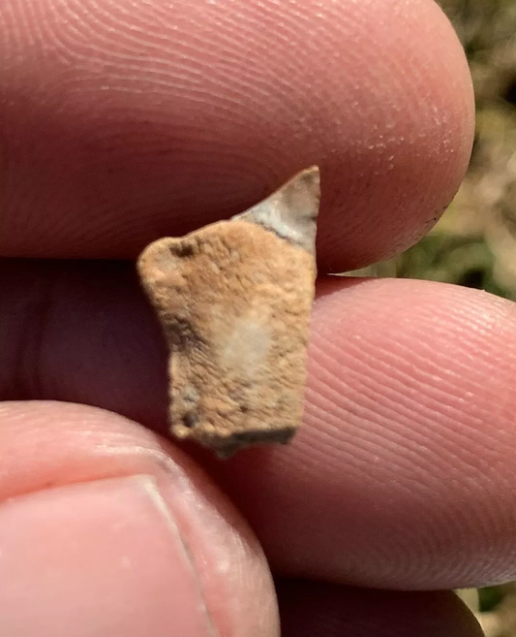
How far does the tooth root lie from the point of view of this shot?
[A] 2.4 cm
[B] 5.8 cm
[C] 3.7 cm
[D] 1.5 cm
B
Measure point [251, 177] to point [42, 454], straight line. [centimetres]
1.8 cm
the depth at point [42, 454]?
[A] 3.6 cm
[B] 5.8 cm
B
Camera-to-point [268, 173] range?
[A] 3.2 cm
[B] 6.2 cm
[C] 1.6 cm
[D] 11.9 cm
B
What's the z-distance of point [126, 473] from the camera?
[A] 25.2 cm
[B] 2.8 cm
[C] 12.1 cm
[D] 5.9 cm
D
